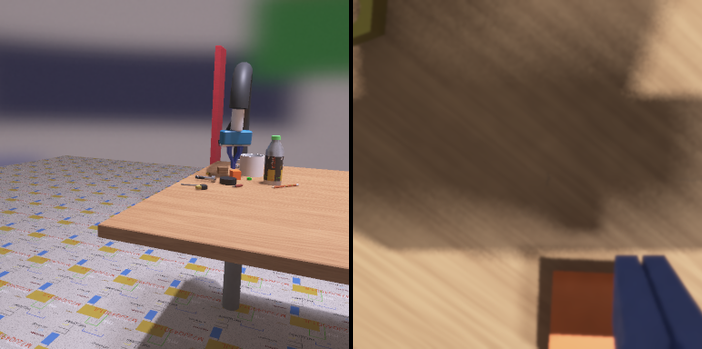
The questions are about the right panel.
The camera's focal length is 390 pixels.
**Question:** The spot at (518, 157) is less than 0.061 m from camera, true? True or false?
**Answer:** false

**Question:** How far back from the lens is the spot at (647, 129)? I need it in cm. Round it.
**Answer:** 11 cm

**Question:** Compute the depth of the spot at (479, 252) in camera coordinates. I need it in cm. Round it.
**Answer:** 12 cm

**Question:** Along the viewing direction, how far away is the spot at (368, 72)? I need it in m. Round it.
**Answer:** 0.11 m

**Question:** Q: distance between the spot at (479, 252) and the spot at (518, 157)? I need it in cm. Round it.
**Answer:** 3 cm

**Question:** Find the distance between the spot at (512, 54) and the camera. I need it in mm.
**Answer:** 107 mm

